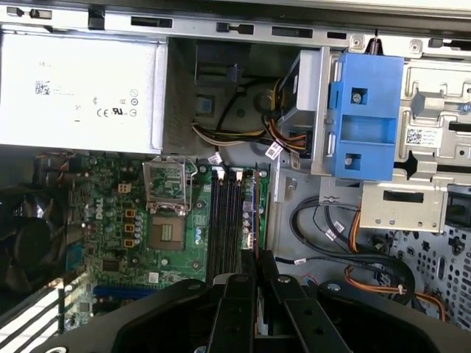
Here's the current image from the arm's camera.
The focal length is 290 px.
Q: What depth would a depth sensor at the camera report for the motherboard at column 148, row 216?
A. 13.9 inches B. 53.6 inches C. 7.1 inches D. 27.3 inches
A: A
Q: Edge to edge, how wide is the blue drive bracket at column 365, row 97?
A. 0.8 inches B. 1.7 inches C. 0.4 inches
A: B
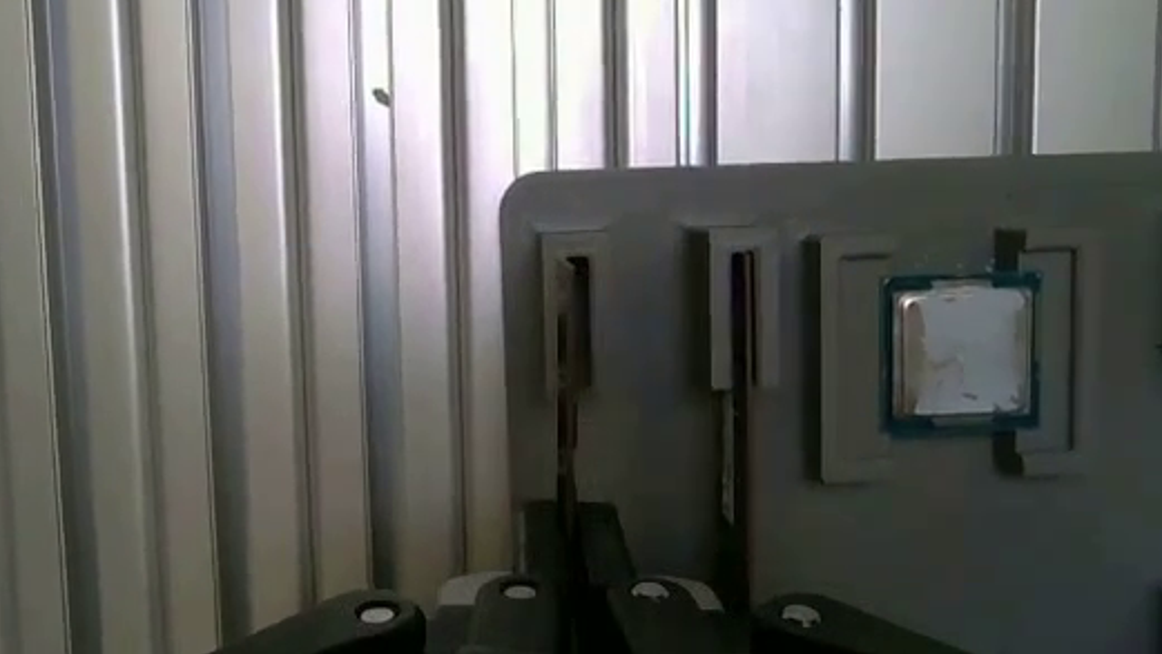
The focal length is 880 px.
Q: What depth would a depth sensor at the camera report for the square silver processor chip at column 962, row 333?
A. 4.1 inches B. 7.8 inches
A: B
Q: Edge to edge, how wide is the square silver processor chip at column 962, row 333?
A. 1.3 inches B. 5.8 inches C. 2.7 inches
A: A
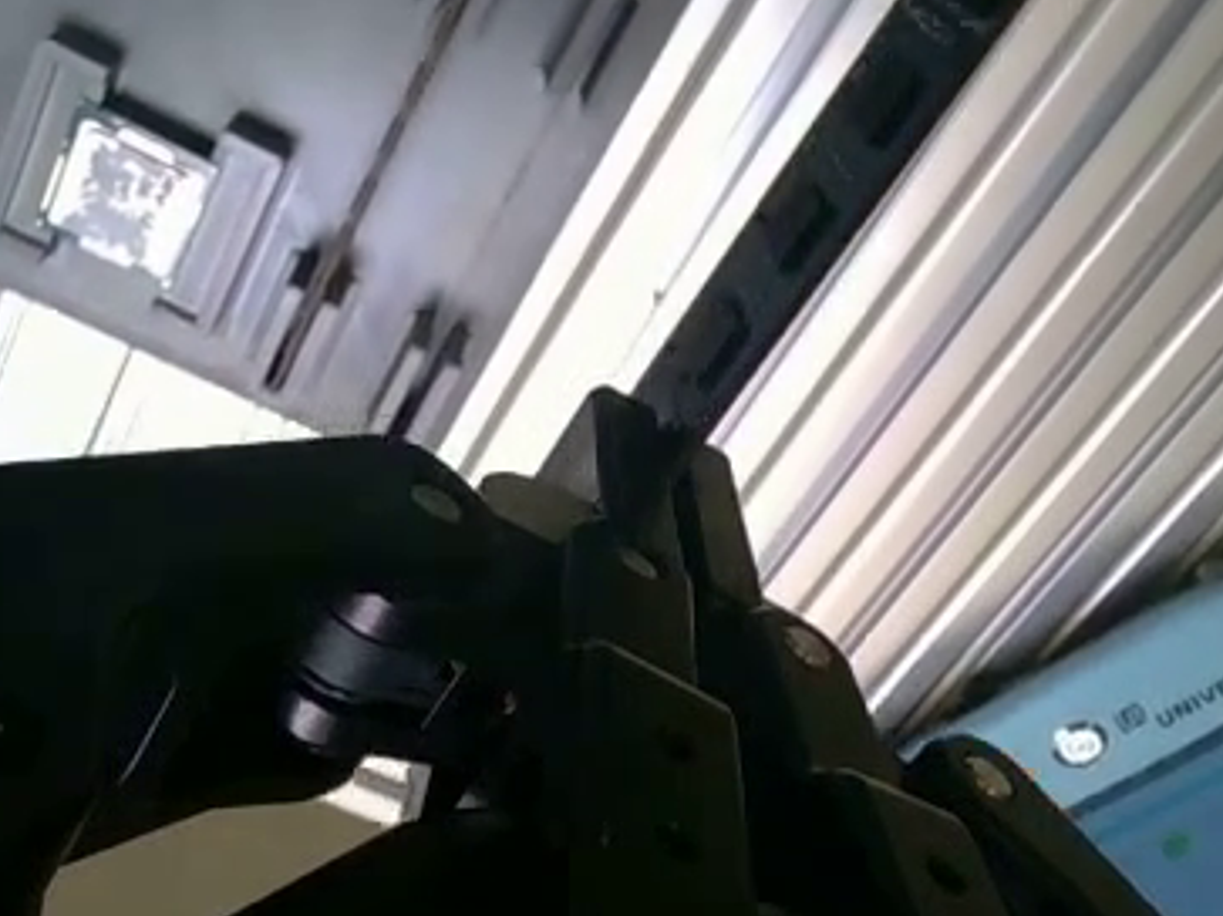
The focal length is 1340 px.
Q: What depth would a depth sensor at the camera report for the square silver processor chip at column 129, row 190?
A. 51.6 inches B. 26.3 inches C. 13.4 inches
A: C
